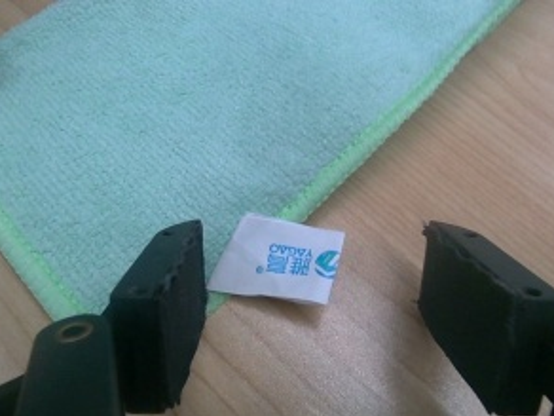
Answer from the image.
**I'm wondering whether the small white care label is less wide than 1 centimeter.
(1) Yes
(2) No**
2

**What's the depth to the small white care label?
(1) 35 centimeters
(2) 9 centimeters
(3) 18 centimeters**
2

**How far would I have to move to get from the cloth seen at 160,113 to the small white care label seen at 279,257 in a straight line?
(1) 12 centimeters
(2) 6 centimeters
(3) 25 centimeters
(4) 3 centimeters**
2

